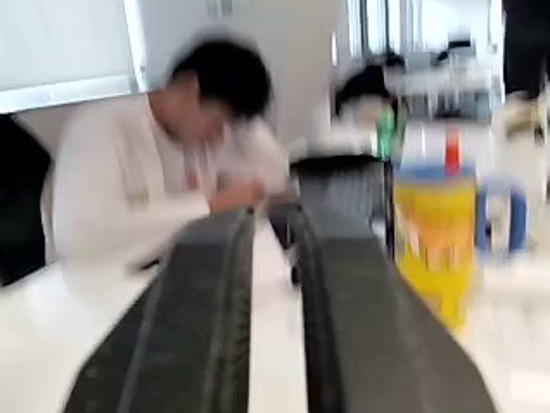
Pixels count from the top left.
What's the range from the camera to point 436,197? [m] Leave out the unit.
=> 0.519
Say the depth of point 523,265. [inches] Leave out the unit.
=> 27.4
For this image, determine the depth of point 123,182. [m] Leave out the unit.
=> 1.050
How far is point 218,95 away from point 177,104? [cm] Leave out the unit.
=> 9.5
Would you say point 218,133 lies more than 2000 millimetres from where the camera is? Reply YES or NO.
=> NO
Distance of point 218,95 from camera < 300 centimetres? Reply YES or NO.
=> YES
